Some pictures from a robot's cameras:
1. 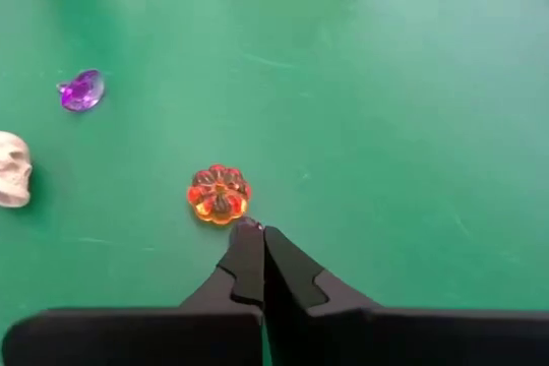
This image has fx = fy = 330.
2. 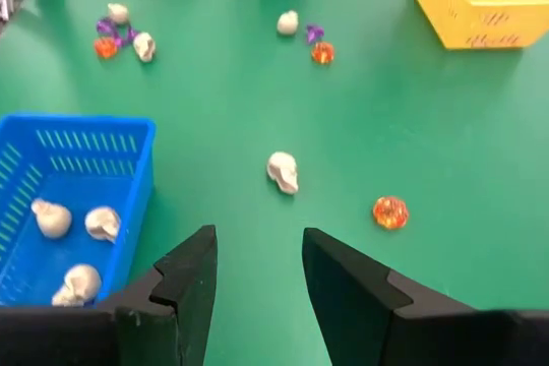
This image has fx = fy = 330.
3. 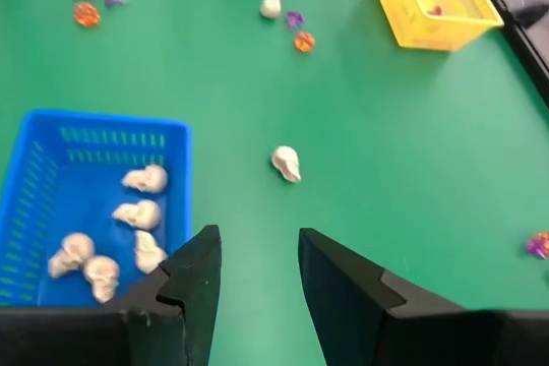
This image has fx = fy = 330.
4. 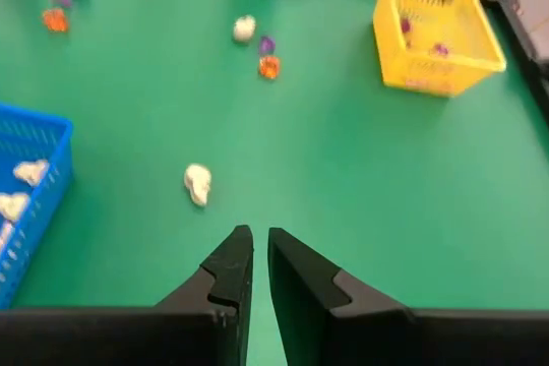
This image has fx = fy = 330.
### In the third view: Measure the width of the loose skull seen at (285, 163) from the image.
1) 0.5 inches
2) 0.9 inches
2)

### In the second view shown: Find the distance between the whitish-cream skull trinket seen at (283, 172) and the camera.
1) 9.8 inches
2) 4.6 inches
1)

